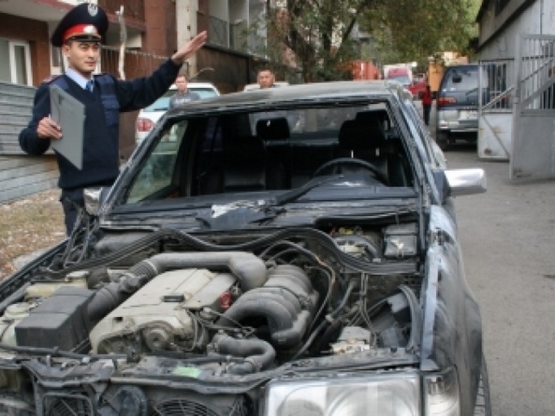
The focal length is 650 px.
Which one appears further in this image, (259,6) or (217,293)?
(259,6)

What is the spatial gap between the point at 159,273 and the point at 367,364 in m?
1.16

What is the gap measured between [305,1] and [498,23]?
11.9 metres

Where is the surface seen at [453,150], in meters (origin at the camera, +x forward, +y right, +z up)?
(16.07, 4.31, 1.40)

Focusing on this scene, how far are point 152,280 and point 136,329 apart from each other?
0.46m

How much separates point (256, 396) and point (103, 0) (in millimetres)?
14139

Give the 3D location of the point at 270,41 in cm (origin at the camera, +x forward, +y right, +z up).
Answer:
(1670, -20, 430)

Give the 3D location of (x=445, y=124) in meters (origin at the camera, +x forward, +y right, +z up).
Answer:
(15.56, 3.98, 1.98)

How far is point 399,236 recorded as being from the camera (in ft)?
9.42

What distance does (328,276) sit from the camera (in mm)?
2697

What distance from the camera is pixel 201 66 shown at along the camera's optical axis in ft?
63.3

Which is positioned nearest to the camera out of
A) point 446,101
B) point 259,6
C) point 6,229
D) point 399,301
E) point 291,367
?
point 291,367

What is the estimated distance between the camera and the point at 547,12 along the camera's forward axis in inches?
616

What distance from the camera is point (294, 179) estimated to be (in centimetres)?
413

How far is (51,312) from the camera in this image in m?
2.25

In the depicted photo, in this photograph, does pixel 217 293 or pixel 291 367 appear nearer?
pixel 291 367

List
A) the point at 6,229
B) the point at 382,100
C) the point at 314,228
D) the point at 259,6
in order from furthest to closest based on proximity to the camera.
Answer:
the point at 259,6, the point at 6,229, the point at 382,100, the point at 314,228

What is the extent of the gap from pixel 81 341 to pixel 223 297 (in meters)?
0.54

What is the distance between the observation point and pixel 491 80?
14.2m

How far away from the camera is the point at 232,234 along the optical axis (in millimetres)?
2986

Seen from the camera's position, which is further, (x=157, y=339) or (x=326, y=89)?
(x=326, y=89)

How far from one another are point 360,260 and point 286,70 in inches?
606

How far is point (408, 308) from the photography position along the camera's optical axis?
2312mm
